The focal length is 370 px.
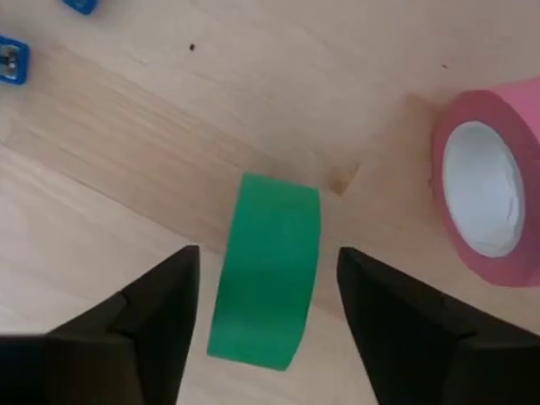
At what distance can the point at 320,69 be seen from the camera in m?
0.138

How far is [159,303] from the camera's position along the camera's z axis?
0.221ft

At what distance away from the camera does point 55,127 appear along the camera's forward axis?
0.451 feet

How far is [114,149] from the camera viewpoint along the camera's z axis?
14.1cm

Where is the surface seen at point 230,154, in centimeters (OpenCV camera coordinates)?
(-1.6, -1.9, 14.4)

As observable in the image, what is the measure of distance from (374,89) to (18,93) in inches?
5.41

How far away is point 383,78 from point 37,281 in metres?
0.167

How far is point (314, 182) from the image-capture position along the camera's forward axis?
14.9 cm

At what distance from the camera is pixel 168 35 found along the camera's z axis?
0.132m

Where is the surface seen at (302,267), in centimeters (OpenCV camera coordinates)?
(0.8, 1.6, 9.3)

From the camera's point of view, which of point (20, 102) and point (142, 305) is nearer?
point (142, 305)

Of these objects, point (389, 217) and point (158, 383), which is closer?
point (158, 383)

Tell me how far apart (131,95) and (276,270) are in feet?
0.300

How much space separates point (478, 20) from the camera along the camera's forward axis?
13.8cm

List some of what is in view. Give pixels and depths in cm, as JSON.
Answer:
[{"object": "pink tape roll", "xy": [500, 185], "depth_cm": 10.7}, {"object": "green tape roll", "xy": [267, 270], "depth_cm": 9.2}]

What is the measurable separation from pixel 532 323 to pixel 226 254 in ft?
0.496

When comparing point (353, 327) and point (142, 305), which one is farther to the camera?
point (353, 327)

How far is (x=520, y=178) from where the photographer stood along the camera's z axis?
99 mm
